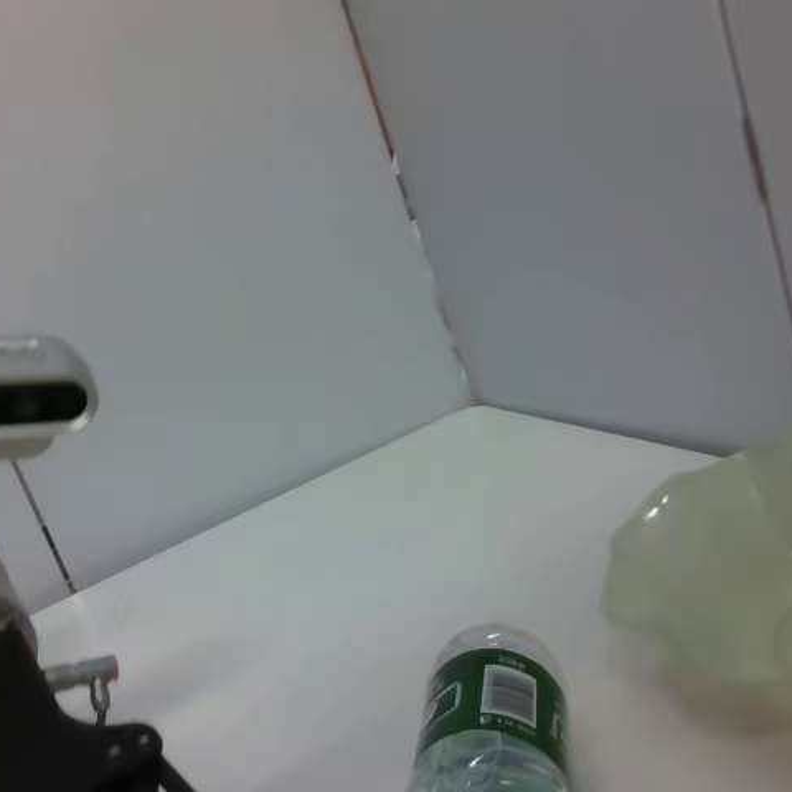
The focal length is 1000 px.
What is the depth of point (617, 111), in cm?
62.3
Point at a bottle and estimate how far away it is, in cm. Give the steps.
Pixel: (495, 713)
Edge pixels: (426, 708), (565, 708)
Span in the image = 565 - 426 = 139 px
Physical span: about 5.5 cm
Distance = focal length * physical span / span in the image = 1000 * 5.5 / 139 = 39.6 cm
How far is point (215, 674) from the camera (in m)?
0.619
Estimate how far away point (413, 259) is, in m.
0.919
